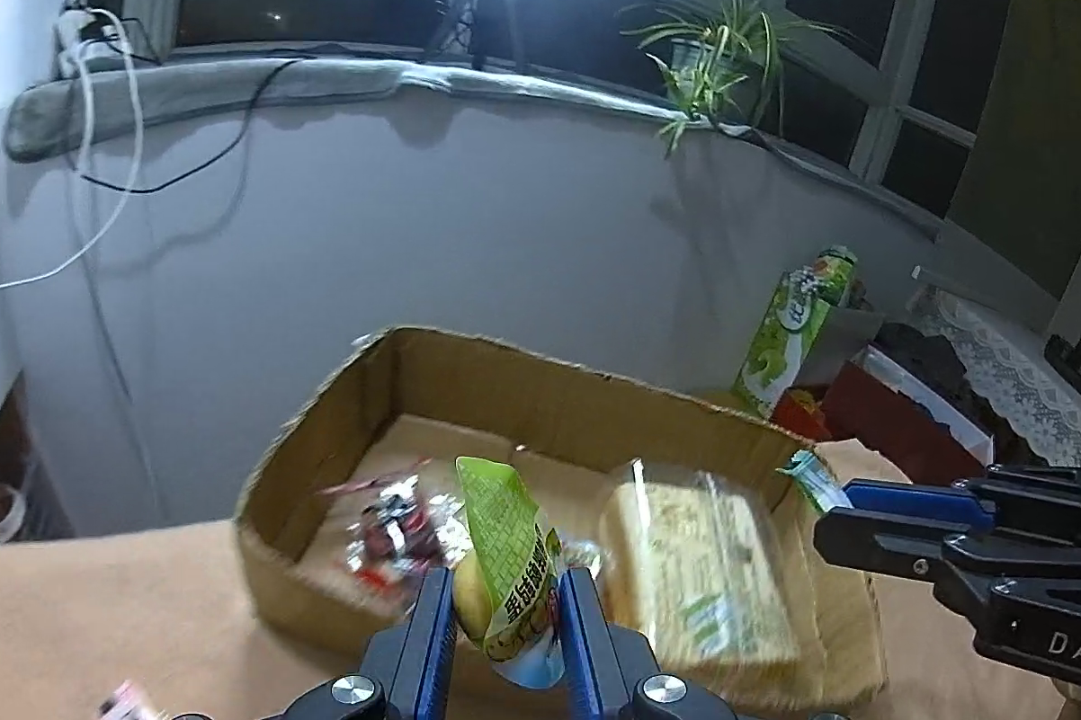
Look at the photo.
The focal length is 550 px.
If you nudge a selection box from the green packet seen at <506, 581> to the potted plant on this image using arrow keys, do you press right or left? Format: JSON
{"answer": "right"}

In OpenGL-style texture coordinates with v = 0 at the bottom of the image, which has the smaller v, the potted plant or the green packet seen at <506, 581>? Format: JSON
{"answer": "the green packet"}

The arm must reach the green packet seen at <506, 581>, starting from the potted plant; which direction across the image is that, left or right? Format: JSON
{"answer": "left"}

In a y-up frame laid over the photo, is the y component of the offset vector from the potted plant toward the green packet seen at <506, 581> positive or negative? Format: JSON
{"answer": "negative"}

